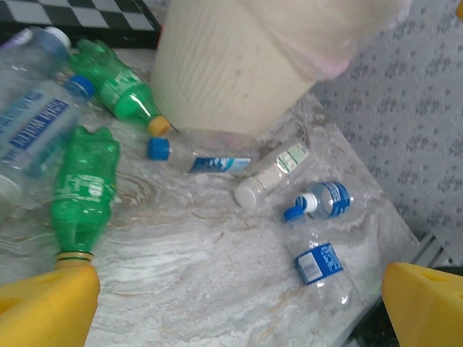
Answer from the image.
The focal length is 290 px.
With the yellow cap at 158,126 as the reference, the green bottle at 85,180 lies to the left in the picture.
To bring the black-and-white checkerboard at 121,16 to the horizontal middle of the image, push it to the right.
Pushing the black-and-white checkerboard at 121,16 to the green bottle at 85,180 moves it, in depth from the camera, closer
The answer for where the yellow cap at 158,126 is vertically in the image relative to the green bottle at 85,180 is up.
